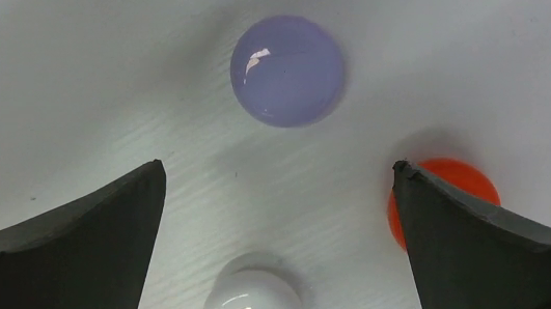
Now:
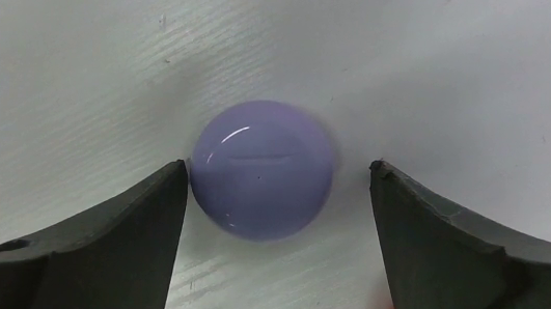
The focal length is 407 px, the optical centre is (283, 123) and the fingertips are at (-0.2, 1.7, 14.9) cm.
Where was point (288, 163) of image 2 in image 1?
[306, 65]
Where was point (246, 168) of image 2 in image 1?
[274, 65]
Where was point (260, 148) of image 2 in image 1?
[284, 51]
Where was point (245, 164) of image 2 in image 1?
[273, 63]
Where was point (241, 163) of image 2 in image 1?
[267, 66]
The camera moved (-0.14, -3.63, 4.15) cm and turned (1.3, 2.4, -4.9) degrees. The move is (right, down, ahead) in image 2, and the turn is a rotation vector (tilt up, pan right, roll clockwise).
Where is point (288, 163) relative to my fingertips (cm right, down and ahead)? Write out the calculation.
Match in image 1: (306, 65)
Lens distortion: small
Corrected for the turn = (306, 65) rotated by (-1.3, -2.4, 4.9) degrees = (293, 76)
Parallax in y = 76 - 163 = -87 px
Pixels from centre = 76 - 123 = -47 px
Depth = (focal length * move down - pixels from centre * move ahead) / parallax = (407 * (-3.63) - (-47) * 4.15) / (-87) = (-1477.41 - (-195.05)) / (-87) = -1282.36 / (-87) = 14.7 cm
Right of the camera = (x - centre x) * depth / focal length = (288 - 283) * 14.7 / 407 = 0.2 cm
Down from the camera = (y - centre y) * depth / focal length = (163 - 123) * 14.7 / 407 = 1.4 cm
From the fingertips = (right, down, depth) - fingertips = (0.2, 1.4, 14.7) - (-0.2, 1.7, 14.9) = (0.4, -0.3, -0.2) cm
Between the fingers? yes
